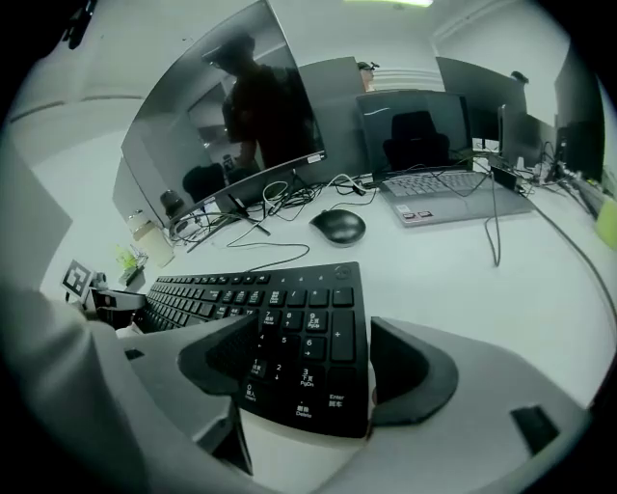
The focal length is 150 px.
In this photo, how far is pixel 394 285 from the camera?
0.437ft

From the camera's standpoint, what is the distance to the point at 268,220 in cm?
36.0

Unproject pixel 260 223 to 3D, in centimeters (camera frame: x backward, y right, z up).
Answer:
(-36.1, -12.9, 5.9)

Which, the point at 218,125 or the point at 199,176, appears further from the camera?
the point at 199,176

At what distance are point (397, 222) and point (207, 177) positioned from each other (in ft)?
1.39

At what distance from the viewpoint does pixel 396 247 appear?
0.17 meters

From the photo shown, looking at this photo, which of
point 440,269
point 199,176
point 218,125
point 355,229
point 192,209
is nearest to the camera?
point 440,269

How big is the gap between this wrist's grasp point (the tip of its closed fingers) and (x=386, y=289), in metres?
0.09

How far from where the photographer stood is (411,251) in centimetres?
15.6

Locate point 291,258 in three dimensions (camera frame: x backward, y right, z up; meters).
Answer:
(-0.217, -0.029, -0.018)

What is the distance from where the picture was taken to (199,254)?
349 mm

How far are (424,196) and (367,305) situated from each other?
23.1cm

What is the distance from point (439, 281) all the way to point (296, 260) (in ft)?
0.58

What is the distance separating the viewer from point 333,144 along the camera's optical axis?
0.38 m

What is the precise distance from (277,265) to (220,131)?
0.31 metres

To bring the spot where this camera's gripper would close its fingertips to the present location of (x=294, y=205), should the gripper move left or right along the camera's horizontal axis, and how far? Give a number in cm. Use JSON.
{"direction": "left", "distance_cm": 3.8}

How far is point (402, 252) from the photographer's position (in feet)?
0.53

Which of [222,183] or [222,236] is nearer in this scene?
[222,183]

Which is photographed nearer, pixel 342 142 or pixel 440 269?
pixel 440 269

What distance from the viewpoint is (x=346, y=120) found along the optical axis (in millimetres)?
330

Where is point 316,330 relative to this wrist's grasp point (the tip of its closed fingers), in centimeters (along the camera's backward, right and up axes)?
(0.3, 1.1, -1.2)

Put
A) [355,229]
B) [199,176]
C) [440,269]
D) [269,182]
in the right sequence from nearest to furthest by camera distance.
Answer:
[440,269], [355,229], [199,176], [269,182]

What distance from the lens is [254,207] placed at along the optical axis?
0.50 m

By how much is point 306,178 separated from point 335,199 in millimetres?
172

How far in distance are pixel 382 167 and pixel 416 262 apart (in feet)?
1.01

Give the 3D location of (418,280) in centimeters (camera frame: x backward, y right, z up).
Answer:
(-12.7, 10.9, -3.4)
